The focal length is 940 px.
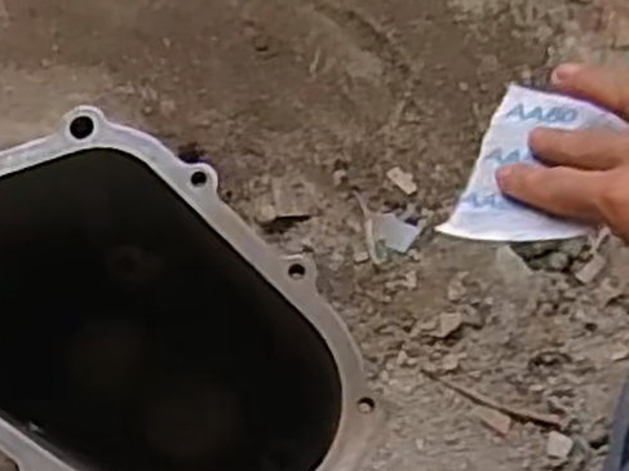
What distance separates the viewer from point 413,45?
828 millimetres

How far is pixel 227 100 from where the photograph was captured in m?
0.778

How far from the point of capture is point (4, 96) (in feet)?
2.474

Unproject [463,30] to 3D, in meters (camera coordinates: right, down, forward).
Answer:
(0.115, -0.167, 0.837)

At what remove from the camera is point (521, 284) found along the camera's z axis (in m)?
0.759

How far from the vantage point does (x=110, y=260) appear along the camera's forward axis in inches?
22.81

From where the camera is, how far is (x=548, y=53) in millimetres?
833

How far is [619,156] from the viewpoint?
41.3 centimetres

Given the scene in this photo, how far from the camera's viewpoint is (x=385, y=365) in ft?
2.360

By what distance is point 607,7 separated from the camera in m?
0.837

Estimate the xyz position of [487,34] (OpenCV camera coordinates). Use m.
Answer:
(0.135, -0.163, 0.837)

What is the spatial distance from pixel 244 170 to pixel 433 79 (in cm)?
17.6

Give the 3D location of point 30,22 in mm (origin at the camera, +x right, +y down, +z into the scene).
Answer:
(-239, -180, 775)
